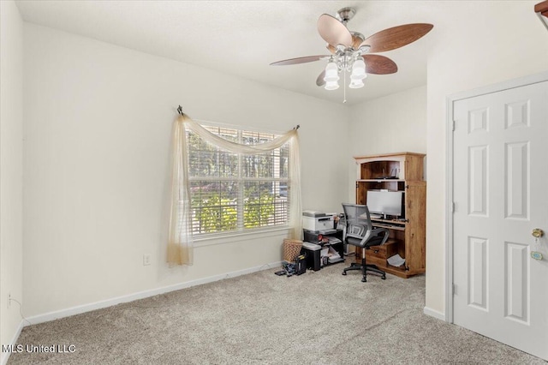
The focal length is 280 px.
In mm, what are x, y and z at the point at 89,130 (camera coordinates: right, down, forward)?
(-1883, -529, 2873)

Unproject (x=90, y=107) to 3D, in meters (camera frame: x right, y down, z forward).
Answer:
(-1.88, -0.77, 2.88)

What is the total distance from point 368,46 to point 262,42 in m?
1.21

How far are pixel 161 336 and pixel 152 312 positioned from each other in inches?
19.7

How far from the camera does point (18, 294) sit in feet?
7.96

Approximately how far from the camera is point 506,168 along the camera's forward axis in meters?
2.28

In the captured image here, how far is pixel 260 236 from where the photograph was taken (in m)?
4.16

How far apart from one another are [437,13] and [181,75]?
8.99ft

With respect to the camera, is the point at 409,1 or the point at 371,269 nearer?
the point at 409,1

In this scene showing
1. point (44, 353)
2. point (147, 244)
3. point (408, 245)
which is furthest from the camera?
point (408, 245)

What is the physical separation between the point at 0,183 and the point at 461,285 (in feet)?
12.3

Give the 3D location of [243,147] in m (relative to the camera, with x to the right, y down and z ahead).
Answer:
(-0.42, -0.48, 3.88)

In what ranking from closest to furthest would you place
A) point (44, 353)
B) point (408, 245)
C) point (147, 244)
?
1. point (44, 353)
2. point (147, 244)
3. point (408, 245)

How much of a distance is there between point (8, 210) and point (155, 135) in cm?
151

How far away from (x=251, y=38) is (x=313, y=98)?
86.1 inches

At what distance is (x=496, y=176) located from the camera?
2332mm

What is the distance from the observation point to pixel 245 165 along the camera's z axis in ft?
13.2

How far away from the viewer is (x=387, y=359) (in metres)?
2.06

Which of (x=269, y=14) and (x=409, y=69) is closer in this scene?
(x=269, y=14)

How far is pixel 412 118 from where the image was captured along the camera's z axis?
4.43m

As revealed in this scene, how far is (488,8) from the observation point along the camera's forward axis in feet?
7.50

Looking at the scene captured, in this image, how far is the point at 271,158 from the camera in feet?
14.2
